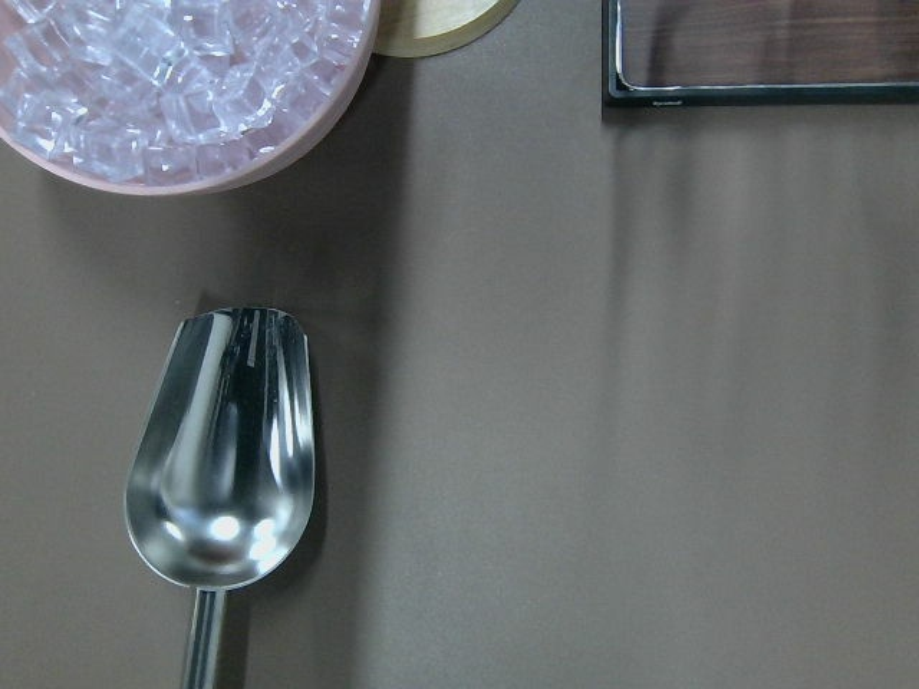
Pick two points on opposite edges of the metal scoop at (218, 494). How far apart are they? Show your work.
True size ≈ 9.8 cm
Edges: (132, 465), (308, 525)
Size in pixels = √((308 - 132)² + (525 - 465)²) = 186 px
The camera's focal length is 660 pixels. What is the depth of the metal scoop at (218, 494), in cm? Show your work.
Distance = focal length · true size / size in pixels = 660 · 9.8 / 186 = 34.8 cm
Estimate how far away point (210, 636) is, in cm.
35.3
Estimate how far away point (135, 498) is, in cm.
34.7
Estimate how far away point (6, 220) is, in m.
0.382
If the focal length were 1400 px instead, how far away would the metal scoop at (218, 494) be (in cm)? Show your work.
Distance = focal length · true size / size in pixels = 1400 · 9.8 / 186 = 73.8 cm
